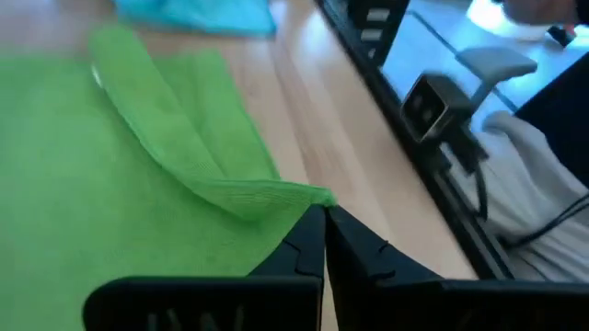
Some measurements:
Operator: Let me know the depth of the spot at pixel column 262, row 131. Round it.
Robot: 25 centimetres
Operator: Now find how far the spot at pixel column 318, row 140 is from the spot at pixel column 6, row 133. Round it.
Robot: 23 centimetres
Operator: which is nearer, the spot at pixel column 41, row 245 or the spot at pixel column 6, row 133
Robot: The spot at pixel column 41, row 245
Operator: Tell me the distance from the viewpoint to the spot at pixel column 49, row 120. Round it.
Robot: 22 centimetres
Operator: What depth would a depth sensor at the camera report for the spot at pixel column 318, row 140? Round it.
Robot: 26 centimetres
